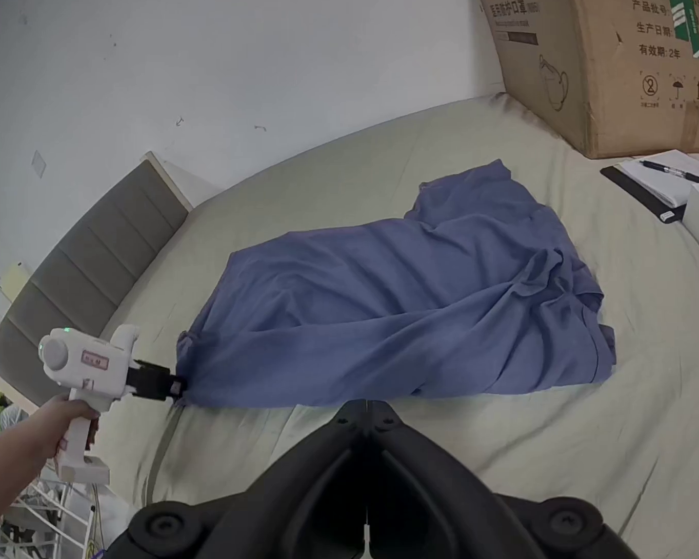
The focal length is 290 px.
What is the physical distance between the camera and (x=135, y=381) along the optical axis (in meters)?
0.305

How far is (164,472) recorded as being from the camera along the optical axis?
0.308 metres

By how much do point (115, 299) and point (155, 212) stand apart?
45.3cm

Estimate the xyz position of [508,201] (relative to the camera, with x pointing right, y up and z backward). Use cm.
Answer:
(22.7, 11.3, -36.8)

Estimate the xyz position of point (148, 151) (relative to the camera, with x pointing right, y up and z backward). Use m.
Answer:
(-1.001, 0.631, -1.139)

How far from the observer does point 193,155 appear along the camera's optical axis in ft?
3.776

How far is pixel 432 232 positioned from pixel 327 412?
0.276m

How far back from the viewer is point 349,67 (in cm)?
83.9

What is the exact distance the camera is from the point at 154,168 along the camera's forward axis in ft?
3.775

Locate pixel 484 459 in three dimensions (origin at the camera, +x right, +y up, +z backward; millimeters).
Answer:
(110, -149, -195)

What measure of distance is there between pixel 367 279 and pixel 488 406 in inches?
8.90

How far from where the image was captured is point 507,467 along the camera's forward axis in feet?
0.593

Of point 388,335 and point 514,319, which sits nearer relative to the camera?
point 514,319

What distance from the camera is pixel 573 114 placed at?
38.6 centimetres

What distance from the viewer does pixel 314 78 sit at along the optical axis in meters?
0.879

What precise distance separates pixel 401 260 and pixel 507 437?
10.38 inches

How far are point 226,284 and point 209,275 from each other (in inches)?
4.74

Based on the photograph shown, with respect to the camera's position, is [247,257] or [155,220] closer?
[247,257]

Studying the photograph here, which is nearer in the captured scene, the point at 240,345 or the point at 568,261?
the point at 568,261

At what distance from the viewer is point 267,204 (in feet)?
2.611

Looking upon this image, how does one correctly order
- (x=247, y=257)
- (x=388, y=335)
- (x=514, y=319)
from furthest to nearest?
(x=247, y=257) > (x=388, y=335) > (x=514, y=319)

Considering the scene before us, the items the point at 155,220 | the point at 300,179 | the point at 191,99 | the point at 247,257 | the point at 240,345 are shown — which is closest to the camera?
the point at 240,345

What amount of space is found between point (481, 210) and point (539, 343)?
0.735 feet
